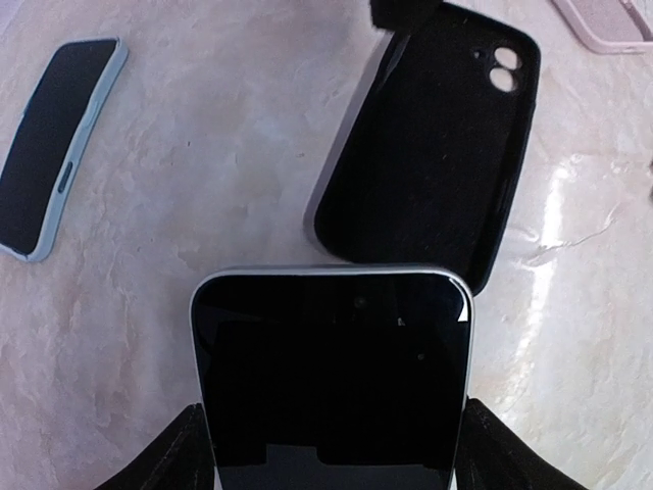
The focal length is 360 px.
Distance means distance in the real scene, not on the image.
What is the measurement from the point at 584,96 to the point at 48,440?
1.243ft

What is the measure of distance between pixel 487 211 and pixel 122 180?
18.4cm

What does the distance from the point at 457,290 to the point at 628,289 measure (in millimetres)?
134

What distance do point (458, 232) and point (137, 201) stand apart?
157 millimetres

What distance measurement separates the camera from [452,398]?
86 millimetres

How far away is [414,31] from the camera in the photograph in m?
0.165

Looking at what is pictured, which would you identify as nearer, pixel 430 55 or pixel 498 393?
pixel 498 393

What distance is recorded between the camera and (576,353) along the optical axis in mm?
137

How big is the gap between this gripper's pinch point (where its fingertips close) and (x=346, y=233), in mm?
79

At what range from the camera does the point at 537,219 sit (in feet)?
0.488

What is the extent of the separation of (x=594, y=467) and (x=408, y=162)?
184 mm

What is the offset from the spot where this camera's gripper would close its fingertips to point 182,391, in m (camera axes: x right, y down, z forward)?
(-0.070, 0.018, 0.057)

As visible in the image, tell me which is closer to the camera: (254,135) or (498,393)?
(498,393)

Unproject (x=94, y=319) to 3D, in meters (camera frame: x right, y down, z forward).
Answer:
(-0.124, 0.039, 0.161)

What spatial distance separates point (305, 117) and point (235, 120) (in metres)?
0.036

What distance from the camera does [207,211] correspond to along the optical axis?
6.45 inches

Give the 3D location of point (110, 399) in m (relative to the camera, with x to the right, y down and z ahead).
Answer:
(-0.114, 0.081, 0.153)

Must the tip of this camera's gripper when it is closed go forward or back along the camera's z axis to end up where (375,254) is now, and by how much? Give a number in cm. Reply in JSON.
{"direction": "forward", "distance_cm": 5.4}

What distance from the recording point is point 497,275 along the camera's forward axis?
0.482ft

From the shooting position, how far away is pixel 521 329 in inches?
5.59

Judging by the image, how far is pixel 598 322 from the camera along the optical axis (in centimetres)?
13.8

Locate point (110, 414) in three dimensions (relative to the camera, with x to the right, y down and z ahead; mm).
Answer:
(-115, 89, 152)

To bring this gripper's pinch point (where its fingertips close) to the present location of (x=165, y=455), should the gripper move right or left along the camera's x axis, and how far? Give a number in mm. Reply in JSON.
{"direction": "left", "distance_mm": 38}

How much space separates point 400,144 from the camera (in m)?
0.155
